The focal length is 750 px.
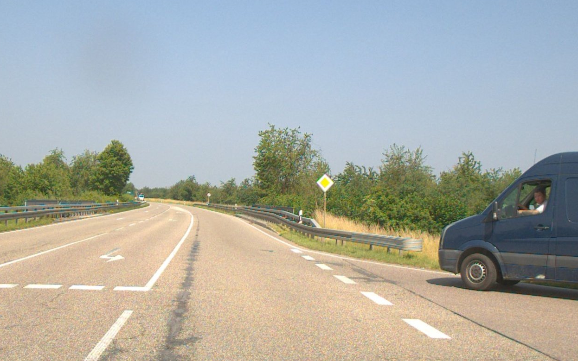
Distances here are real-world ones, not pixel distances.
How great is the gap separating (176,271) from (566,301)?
6.90 metres

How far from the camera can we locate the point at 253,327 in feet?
28.1

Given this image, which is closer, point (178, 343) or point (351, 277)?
point (178, 343)

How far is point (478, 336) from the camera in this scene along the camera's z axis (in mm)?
8547

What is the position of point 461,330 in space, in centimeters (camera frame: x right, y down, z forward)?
(204, 170, 900)

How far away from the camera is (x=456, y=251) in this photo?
1487 centimetres

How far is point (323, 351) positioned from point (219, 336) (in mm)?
1232

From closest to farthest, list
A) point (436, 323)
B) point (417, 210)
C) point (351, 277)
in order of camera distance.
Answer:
point (436, 323) < point (351, 277) < point (417, 210)

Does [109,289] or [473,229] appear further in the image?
[473,229]

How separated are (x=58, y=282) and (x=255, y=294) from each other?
11.1 feet

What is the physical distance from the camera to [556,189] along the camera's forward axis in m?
14.9

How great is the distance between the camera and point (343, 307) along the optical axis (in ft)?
34.0

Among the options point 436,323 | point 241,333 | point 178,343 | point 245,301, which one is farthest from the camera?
point 245,301

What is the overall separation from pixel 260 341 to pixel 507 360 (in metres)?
2.44

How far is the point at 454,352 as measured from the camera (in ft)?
24.9

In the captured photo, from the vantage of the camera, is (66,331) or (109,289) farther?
(109,289)

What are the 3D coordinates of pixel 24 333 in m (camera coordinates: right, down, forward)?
(-2.77, 1.53, 7.66)

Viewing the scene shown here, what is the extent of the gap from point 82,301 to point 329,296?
373cm

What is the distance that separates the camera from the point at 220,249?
68.2 ft

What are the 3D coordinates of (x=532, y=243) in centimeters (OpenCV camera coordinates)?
(446, 112, 1405)

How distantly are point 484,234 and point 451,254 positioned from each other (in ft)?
2.56

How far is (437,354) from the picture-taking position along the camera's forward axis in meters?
7.39

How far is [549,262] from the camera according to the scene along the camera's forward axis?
13.1m
